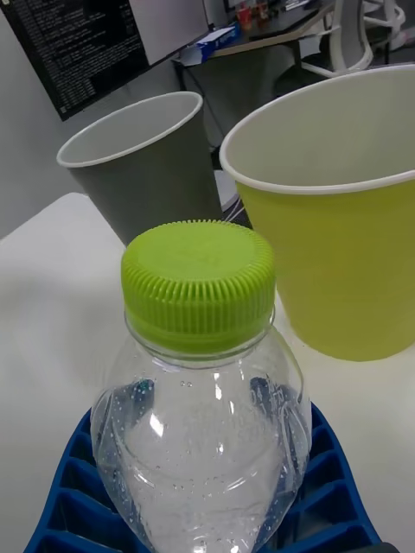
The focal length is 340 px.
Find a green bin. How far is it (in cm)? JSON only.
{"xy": [347, 259], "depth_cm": 25.3}
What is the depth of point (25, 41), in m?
1.362
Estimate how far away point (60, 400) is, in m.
0.455
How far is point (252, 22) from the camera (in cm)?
206.1
